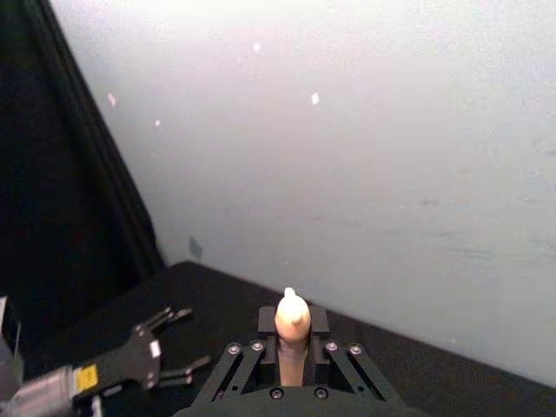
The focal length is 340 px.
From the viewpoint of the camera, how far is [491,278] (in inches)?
15.18

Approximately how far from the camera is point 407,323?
502 mm

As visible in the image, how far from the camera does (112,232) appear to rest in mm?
975

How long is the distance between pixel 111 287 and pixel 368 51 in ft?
3.028

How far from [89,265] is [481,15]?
993 mm

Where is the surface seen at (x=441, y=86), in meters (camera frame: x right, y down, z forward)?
(0.163, -0.121, 0.335)

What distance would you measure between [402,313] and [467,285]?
11.8cm

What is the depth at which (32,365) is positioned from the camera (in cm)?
67.4

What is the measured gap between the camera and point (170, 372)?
390mm

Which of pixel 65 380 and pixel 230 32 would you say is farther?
pixel 230 32

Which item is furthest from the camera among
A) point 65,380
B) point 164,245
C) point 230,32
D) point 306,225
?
point 164,245

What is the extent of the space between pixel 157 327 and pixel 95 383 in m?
0.090

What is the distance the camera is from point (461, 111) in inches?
13.11

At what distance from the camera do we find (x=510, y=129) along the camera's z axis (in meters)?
0.312

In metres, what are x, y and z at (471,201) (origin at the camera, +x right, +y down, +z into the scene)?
(0.209, -0.008, 0.364)

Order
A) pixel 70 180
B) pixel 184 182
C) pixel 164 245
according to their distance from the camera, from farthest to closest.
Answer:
pixel 164 245, pixel 70 180, pixel 184 182

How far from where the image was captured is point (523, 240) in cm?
34.6

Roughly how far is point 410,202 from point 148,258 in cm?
82.8

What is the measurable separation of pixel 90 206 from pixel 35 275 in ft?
0.707

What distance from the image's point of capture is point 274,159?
21.44 inches

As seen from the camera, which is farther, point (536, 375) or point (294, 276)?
point (294, 276)

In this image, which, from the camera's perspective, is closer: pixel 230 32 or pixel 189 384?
pixel 189 384

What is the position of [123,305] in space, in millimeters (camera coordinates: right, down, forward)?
(-359, 228, 802)
